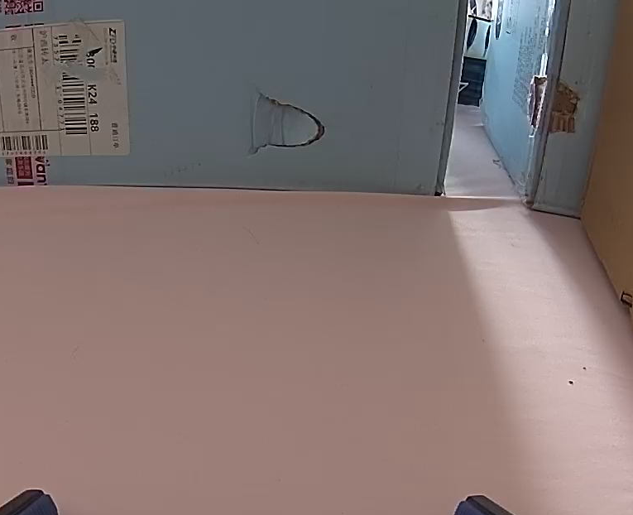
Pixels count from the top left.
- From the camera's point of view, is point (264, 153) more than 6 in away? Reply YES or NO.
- YES
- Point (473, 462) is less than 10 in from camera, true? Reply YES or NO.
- YES
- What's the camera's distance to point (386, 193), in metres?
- Its depth is about 0.336 m.
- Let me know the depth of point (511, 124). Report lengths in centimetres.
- Looks like 38.0 cm.
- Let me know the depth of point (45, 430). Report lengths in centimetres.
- Maybe 16.9 cm.
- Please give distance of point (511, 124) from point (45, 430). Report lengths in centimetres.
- Looks like 32.7 cm.
